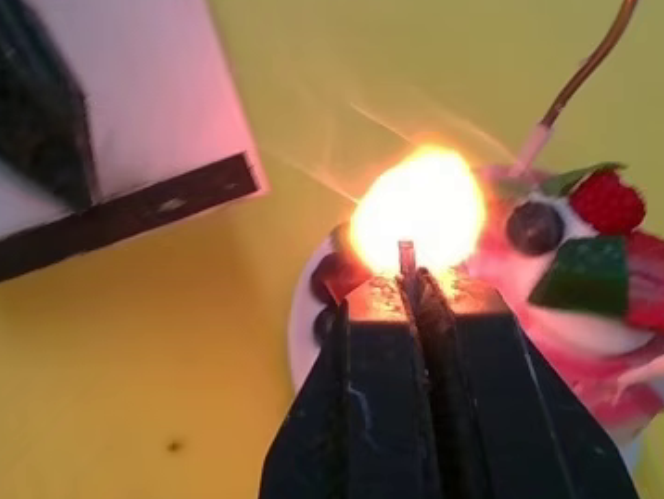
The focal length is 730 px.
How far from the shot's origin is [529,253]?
187mm

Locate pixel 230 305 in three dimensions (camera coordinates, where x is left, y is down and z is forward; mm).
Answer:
(33, 18, 240)

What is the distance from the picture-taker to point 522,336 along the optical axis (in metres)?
0.08

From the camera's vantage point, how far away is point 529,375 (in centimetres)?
7.1

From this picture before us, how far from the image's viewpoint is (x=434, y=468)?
0.206ft

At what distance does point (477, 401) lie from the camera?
68 millimetres

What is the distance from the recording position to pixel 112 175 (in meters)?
0.19

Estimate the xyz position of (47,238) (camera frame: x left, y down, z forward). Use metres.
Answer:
(0.077, -0.003, 0.197)

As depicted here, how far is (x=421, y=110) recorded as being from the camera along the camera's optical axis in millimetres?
317

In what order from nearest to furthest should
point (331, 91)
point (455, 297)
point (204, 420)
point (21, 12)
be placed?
point (455, 297), point (21, 12), point (204, 420), point (331, 91)

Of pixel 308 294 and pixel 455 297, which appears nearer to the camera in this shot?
pixel 455 297

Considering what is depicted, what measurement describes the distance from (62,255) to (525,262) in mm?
126

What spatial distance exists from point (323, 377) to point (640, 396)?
148 mm

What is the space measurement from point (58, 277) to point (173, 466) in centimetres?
7.0

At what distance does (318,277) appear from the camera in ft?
0.78

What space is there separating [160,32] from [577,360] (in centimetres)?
13.6

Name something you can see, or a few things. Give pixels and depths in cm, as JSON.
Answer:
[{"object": "burning match", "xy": [407, 255], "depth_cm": 9.7}]
